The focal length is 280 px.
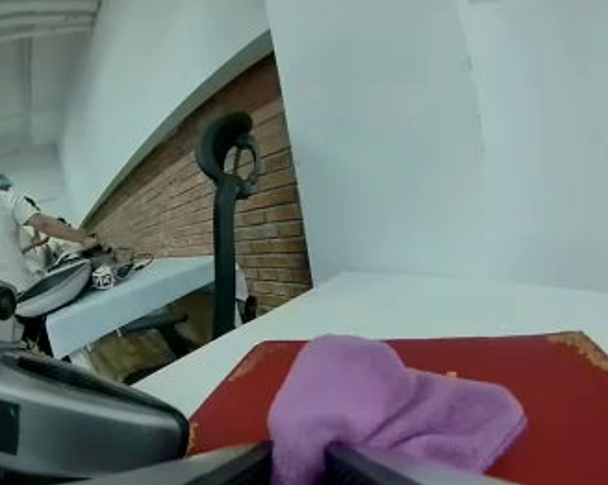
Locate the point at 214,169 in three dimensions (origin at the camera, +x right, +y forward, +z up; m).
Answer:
(-0.175, 0.541, 0.147)

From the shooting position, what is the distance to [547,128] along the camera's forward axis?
1.079 ft

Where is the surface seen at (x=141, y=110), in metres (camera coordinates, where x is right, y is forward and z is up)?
(-0.801, 1.277, 0.691)

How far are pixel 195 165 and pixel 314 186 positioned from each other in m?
0.872

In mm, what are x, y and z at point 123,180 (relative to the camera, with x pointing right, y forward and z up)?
(-1383, 1977, 523)

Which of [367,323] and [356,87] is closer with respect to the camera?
[367,323]

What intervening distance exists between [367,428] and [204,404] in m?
0.123

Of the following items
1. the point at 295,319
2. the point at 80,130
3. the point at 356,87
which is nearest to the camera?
the point at 295,319

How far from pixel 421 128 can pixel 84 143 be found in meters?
2.985

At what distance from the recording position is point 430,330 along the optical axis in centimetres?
31.0

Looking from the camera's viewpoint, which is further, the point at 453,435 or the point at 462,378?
the point at 462,378

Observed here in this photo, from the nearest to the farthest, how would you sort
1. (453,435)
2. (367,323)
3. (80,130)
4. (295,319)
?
(453,435), (367,323), (295,319), (80,130)

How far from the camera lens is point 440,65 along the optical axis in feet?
1.338

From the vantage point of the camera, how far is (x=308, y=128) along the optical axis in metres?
0.612

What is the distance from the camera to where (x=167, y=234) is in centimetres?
169.2

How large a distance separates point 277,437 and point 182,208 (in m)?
1.560

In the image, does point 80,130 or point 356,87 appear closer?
point 356,87

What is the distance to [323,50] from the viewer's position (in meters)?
0.542

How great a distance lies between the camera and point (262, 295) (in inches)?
46.83

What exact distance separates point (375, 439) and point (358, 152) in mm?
527

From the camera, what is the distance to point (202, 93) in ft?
3.255

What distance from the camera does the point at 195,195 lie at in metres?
1.356

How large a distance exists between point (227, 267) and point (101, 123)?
6.829 ft
